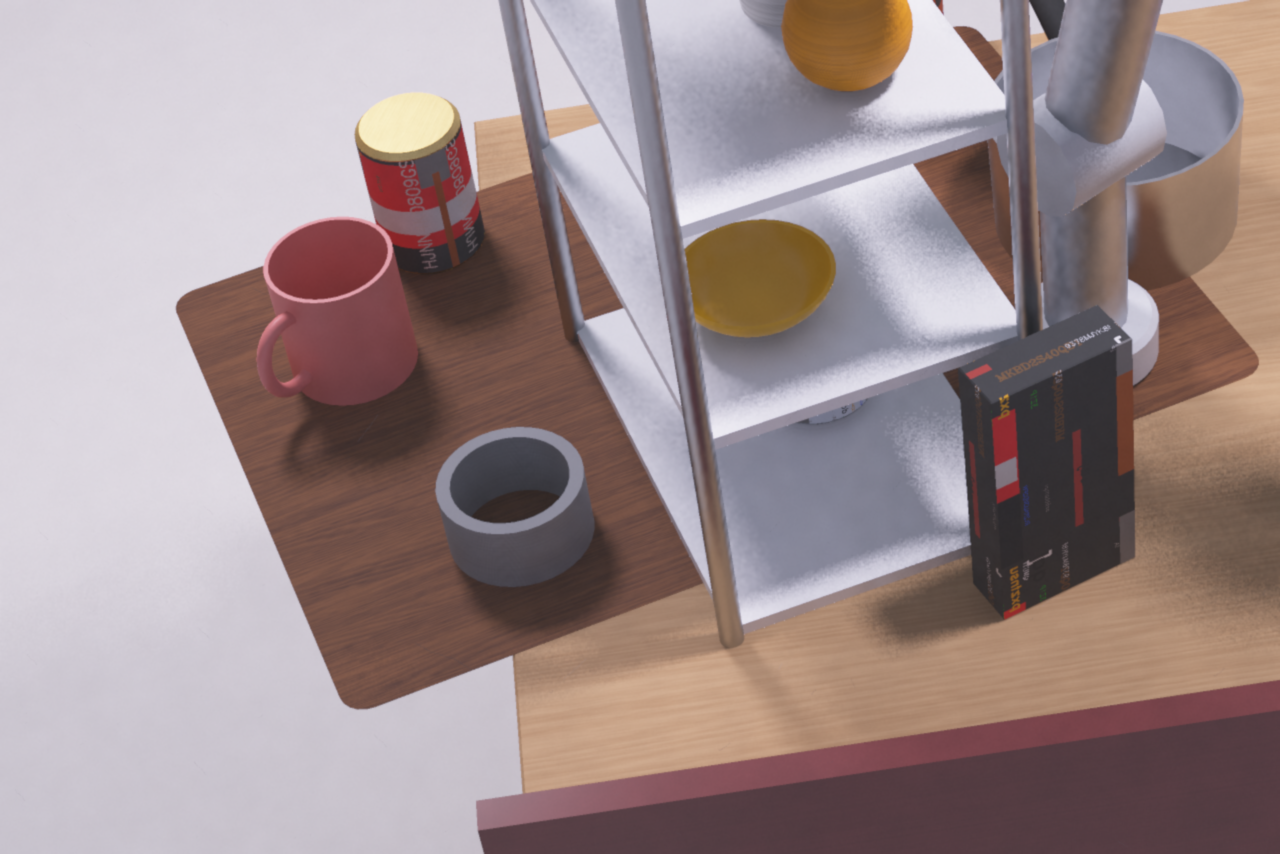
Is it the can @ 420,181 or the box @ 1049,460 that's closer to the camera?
The box is in front.
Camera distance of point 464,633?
Roughly 1.78 m from the viewpoint.
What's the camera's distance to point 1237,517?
Around 1.77 m.
